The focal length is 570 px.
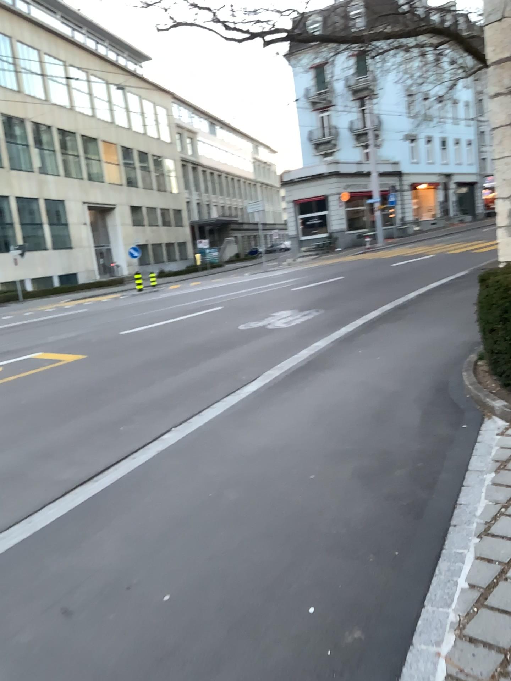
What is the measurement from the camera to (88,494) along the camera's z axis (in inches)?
157

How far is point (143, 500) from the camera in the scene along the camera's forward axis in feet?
12.0

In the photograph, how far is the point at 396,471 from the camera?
3.41m

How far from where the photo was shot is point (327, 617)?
222cm

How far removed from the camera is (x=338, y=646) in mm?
2059

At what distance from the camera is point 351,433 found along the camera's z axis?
4.17 m

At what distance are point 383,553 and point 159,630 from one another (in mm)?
1029

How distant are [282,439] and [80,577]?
187 centimetres

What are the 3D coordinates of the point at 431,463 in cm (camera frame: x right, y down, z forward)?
(107, 78, 343)

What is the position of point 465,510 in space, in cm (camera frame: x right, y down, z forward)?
(105, 88, 283)

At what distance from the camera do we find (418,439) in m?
3.85

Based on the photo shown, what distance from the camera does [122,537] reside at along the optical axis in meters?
3.21

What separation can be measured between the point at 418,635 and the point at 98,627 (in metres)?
1.30

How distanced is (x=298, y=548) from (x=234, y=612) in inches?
19.9

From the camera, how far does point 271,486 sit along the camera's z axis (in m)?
3.50

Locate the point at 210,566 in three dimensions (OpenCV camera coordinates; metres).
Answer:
(-0.21, 1.12, 2.74)
